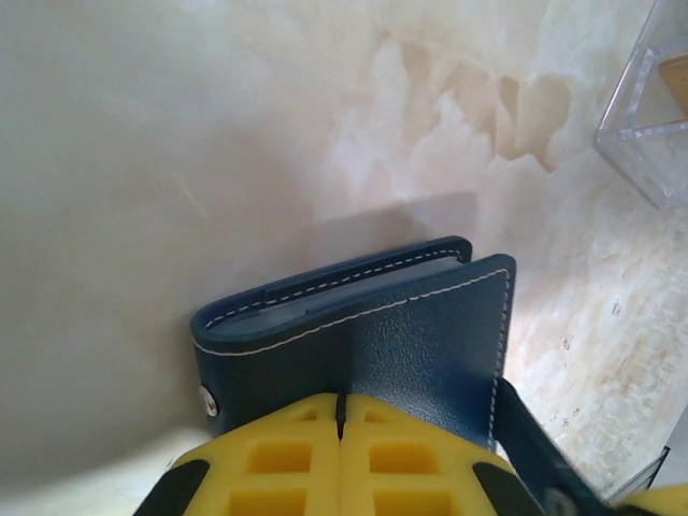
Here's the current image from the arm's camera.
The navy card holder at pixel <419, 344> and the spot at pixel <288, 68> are 6.4 centimeters apart.
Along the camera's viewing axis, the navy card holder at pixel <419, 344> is 9.7 centimeters out.
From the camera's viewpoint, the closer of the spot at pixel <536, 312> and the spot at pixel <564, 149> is the spot at pixel <564, 149>.
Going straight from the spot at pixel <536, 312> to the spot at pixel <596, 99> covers 8.3 centimeters.
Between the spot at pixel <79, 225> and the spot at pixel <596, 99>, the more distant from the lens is the spot at pixel <596, 99>.
